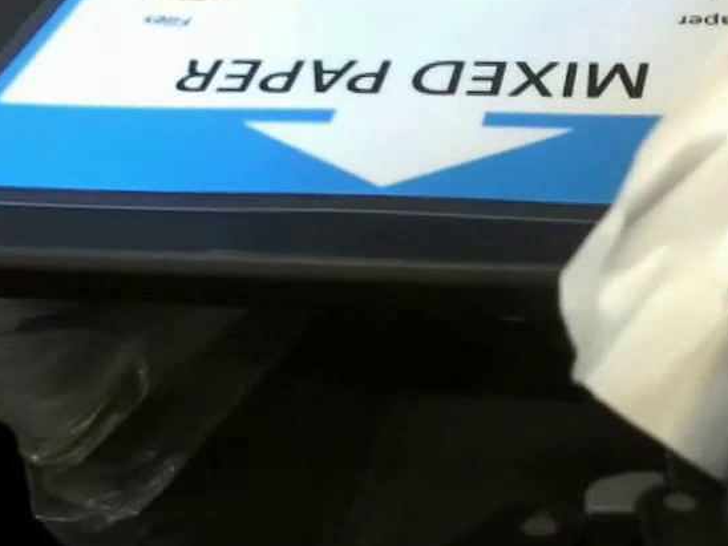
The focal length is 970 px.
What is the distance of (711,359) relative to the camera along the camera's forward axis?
0.464 ft

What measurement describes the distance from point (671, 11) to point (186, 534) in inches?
12.48

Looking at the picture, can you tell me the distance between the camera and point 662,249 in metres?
0.15

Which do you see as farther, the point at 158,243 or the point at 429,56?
the point at 429,56

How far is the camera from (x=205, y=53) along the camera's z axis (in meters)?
0.34

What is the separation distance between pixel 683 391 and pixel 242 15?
0.25m

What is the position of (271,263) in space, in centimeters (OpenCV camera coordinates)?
(-2.3, -0.2, 26.4)

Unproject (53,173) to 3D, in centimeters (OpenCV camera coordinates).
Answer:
(-8.8, -2.8, 30.6)

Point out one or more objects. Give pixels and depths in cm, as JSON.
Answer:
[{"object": "blue sign", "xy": [440, 29], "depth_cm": 32.3}]

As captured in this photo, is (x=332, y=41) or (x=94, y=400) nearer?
(x=332, y=41)

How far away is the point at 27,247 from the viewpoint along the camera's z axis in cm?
28.6

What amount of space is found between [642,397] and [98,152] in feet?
0.69

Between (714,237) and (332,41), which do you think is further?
(332,41)

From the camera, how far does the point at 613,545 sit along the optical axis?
119 mm

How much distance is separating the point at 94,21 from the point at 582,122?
0.18 meters

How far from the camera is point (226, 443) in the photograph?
0.47 meters

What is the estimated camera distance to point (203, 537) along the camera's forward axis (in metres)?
0.48

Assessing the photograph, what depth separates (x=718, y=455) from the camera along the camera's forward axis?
0.14 meters
